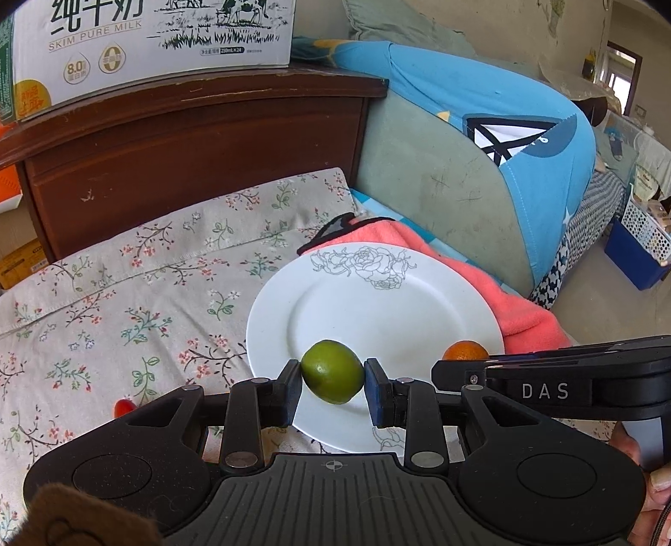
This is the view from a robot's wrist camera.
Q1. Say the depth of point (314, 406). Give it in m.
A1. 0.19 m

Q2. Say the depth of point (372, 66). Give it in m.
A2. 0.40 m

Q3. Say the depth of point (231, 349). Give it in m.
A3. 0.23 m

Q4. Say the depth of point (373, 56). Give it in m.
A4. 0.39 m

Q5. Say the depth of point (299, 487). Give it in m.
A5. 0.05 m

